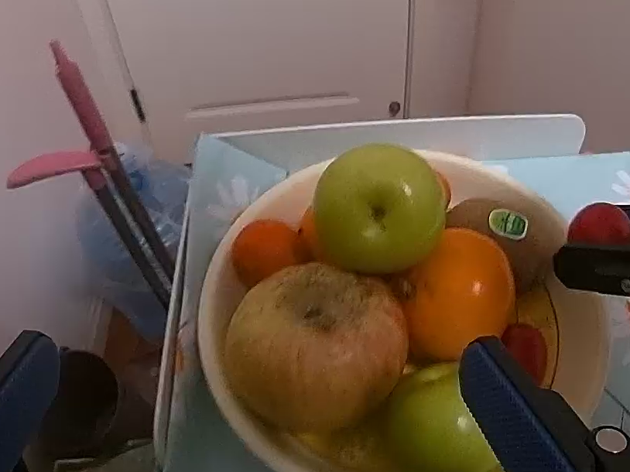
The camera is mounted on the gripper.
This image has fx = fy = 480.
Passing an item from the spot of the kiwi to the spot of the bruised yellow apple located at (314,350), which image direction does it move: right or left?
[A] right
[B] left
[B]
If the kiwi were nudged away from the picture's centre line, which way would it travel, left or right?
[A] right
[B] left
[A]
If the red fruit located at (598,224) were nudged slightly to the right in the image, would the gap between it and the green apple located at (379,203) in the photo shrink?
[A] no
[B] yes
[A]
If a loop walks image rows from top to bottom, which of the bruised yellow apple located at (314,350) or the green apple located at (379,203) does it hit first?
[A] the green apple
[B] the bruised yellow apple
[A]
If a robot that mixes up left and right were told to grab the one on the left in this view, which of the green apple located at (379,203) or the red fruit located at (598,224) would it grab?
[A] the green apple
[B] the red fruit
[B]
